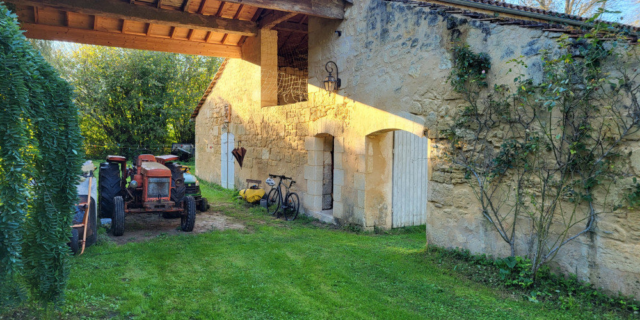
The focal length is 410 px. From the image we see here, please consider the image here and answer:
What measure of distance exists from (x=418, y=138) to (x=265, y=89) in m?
4.00

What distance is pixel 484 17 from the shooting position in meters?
4.76

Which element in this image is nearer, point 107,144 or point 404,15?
point 404,15

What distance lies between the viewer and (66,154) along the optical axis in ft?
9.57

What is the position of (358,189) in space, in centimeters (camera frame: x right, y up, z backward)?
(65, -49, -685)

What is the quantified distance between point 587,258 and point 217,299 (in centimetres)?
348

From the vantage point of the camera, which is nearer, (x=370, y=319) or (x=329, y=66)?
(x=370, y=319)

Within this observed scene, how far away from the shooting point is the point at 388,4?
19.8 ft

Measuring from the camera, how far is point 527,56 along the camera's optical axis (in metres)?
4.21

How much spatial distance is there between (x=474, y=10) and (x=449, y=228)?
15.1 ft

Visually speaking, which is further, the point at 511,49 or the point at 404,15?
the point at 404,15

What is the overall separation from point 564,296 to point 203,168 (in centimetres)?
1206

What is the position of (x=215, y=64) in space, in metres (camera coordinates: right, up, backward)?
(-5.41, 4.95, -21.14)

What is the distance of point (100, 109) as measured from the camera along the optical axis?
680 inches

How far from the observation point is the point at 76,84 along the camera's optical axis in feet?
56.1

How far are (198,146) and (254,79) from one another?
559 cm

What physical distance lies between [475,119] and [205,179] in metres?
10.9

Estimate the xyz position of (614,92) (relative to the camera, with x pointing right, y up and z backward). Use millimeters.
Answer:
(2592, 594, -3594)

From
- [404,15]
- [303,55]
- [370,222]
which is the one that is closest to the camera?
[404,15]

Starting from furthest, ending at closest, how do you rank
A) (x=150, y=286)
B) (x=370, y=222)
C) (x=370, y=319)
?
(x=370, y=222), (x=150, y=286), (x=370, y=319)

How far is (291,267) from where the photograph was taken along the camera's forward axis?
4.81 meters

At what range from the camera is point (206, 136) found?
44.6 ft

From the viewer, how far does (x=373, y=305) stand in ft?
12.3
